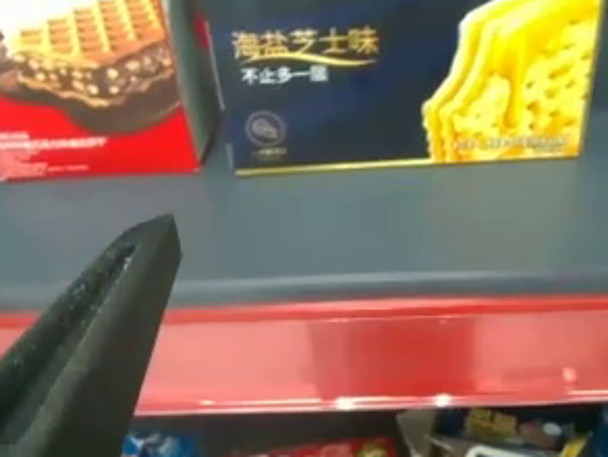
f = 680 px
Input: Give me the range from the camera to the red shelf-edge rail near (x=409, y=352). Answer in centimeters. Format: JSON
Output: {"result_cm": 22.5}
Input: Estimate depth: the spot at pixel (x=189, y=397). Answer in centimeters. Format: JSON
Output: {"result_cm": 23.9}
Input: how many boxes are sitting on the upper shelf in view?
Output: there are two boxes on the upper shelf.
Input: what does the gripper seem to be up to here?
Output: reaching toward packaged snacks on a shelf
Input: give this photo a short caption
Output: gripper in front of boxed snacks on a store shelf
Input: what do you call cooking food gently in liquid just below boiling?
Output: simmering
